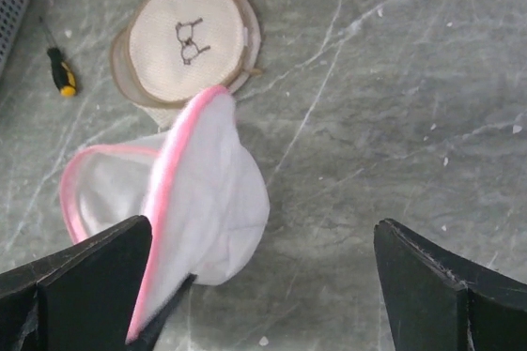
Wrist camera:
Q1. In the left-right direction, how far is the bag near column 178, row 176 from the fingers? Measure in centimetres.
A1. Left: 3.7 cm

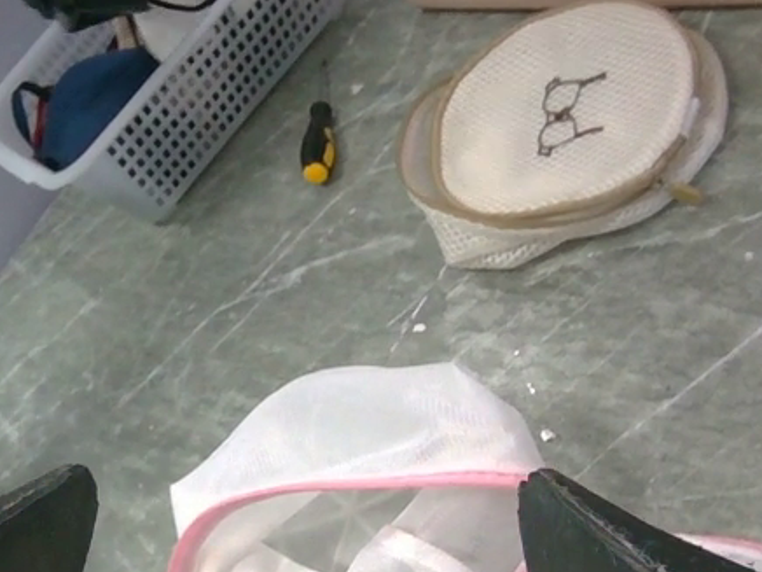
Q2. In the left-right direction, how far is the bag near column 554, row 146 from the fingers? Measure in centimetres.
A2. Right: 13.2 cm

